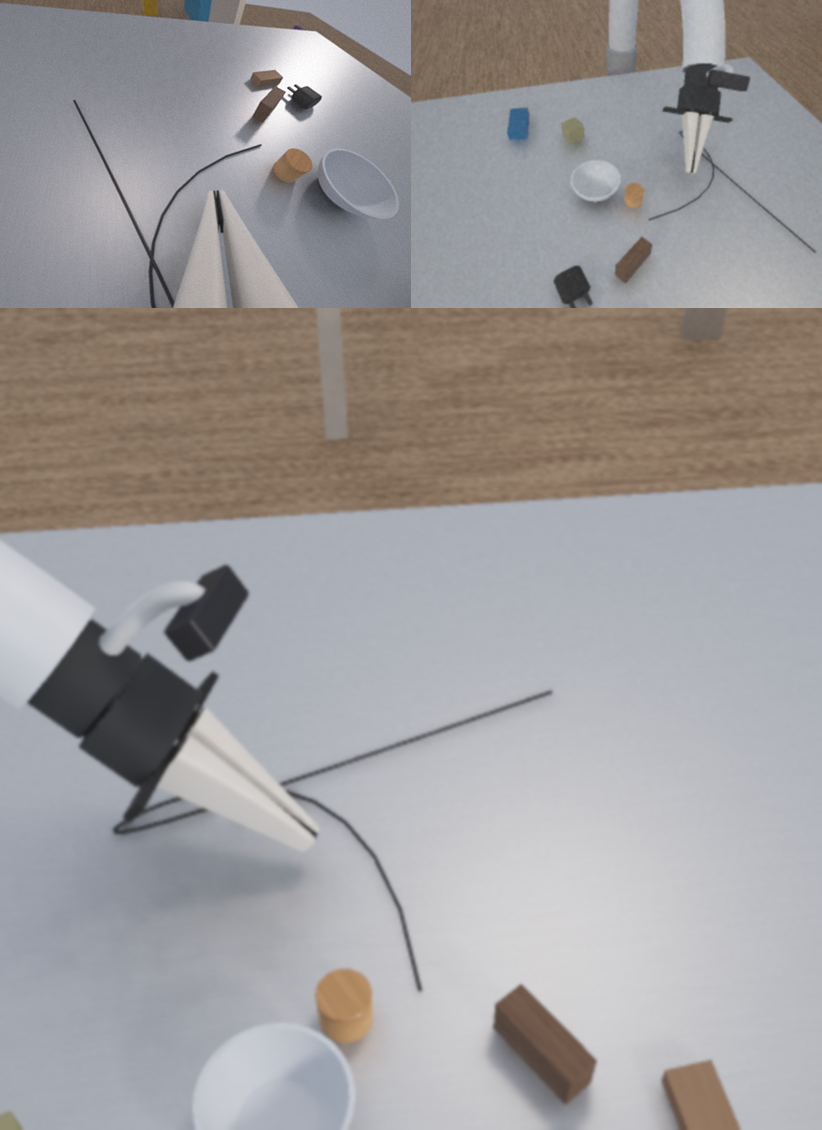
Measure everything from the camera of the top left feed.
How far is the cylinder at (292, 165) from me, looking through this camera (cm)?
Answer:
18.1
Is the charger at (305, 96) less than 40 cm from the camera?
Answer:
yes
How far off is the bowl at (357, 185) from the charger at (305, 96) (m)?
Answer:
0.161
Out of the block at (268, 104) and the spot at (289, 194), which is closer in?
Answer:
spot at (289, 194)
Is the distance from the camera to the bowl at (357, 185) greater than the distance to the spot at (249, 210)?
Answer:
yes
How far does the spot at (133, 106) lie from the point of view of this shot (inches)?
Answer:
9.0
